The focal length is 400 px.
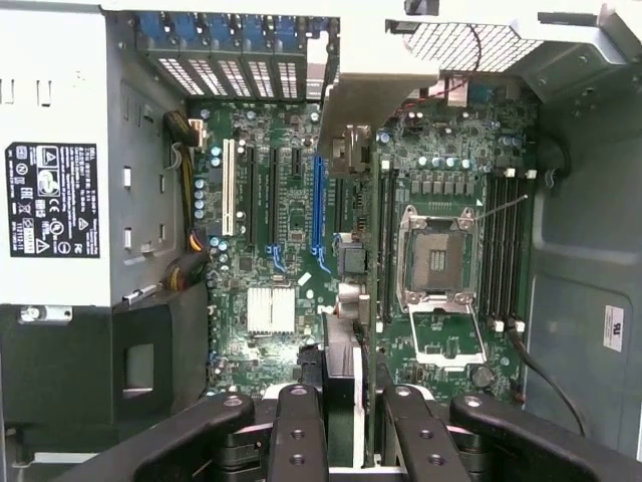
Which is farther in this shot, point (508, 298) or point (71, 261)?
point (508, 298)

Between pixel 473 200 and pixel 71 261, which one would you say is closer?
pixel 71 261

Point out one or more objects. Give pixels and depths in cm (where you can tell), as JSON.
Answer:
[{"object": "open processor socket", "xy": [436, 263], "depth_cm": 37.7}, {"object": "gpu", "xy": [346, 166]}]

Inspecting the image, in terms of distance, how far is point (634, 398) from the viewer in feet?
0.83

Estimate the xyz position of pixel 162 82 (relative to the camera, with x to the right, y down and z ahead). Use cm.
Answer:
(-12.0, -12.4, 29.7)

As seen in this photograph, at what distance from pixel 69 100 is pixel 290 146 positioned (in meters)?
0.18

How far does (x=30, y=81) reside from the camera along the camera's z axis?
0.22 m

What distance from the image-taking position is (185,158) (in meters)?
0.34

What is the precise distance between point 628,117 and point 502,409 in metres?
0.27

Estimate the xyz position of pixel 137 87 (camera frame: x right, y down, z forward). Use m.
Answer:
(-0.119, -0.104, 0.257)

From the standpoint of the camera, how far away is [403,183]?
14.59 inches

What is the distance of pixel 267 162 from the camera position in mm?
364

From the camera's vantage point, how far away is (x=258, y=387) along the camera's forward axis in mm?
380

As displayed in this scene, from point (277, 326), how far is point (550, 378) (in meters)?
0.24

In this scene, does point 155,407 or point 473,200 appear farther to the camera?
point 473,200

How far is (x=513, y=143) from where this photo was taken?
369 millimetres

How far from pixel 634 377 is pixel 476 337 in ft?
0.46

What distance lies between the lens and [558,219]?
1.136ft
